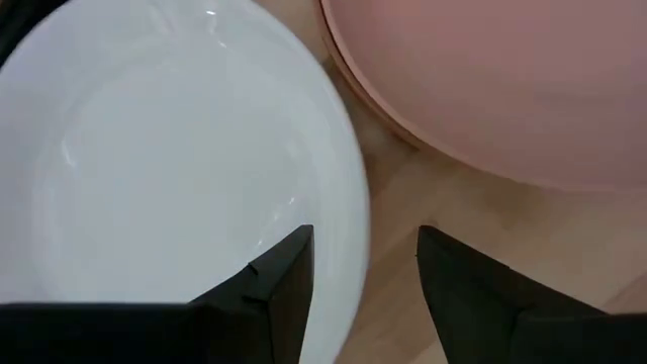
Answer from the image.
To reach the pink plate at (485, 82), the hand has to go right.
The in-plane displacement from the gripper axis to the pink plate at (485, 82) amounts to 6 cm to the right and 5 cm up.
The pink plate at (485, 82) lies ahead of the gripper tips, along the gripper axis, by 6 cm.
